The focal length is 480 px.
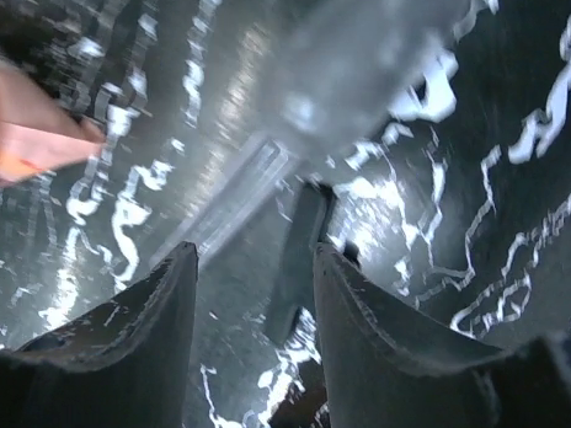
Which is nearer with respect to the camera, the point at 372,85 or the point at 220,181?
the point at 372,85

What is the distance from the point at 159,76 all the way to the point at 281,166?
0.09 meters

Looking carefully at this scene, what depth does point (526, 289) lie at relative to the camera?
0.803 ft

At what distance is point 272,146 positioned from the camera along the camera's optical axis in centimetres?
26.8

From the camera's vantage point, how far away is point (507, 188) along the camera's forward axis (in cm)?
23.4

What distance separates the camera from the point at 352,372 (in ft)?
0.30

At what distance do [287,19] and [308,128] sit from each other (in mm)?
65

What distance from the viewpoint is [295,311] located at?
29.4 cm

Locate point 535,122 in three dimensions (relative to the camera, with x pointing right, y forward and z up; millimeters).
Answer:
(114, 222, 42)

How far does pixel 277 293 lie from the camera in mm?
296

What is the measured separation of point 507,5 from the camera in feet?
0.69

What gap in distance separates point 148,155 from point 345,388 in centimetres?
23.6

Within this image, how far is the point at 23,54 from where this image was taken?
0.31 m

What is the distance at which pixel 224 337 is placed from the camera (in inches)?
12.64

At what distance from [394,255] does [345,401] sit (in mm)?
171

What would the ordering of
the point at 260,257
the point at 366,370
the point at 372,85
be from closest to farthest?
the point at 366,370, the point at 372,85, the point at 260,257

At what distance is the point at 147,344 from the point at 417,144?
7.55 inches

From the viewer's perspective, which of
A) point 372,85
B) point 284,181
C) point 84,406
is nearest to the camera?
point 84,406

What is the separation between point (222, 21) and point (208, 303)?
175 millimetres

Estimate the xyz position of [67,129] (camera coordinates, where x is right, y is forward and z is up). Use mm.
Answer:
(-140, 299, 54)

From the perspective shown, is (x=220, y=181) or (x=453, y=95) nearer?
(x=453, y=95)

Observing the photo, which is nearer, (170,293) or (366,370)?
(366,370)

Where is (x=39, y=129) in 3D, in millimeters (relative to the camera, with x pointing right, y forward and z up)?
(-151, 286, 52)
